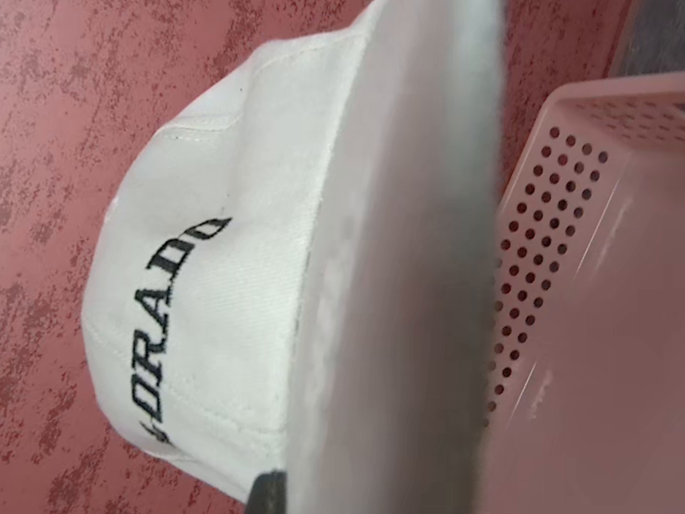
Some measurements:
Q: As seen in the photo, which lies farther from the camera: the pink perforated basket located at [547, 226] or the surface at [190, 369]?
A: The pink perforated basket located at [547, 226]
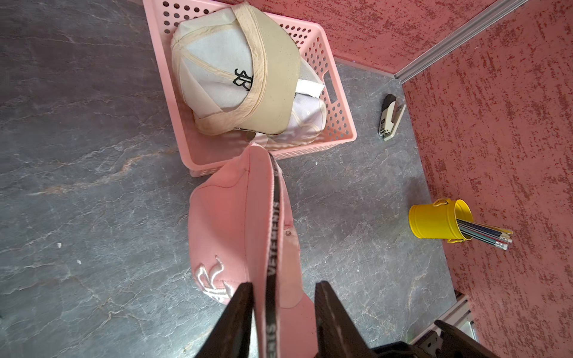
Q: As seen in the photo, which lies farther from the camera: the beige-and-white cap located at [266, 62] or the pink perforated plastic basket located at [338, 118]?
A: The pink perforated plastic basket
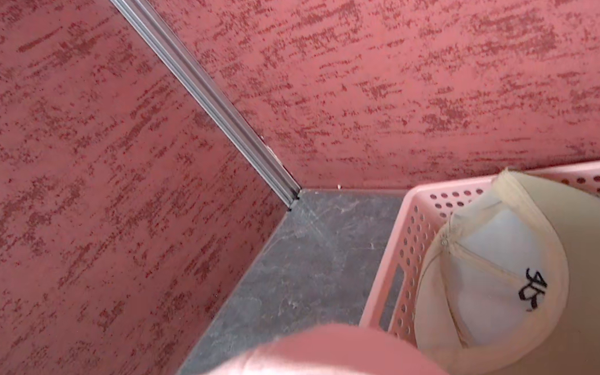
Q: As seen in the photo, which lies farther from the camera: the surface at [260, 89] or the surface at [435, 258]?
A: The surface at [260, 89]
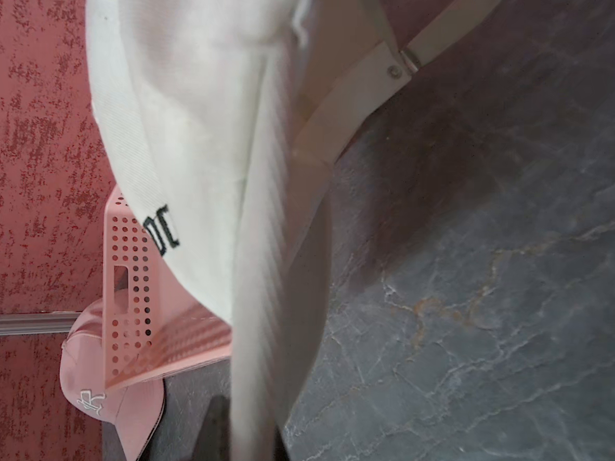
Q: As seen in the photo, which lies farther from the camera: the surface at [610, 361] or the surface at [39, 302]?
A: The surface at [39, 302]
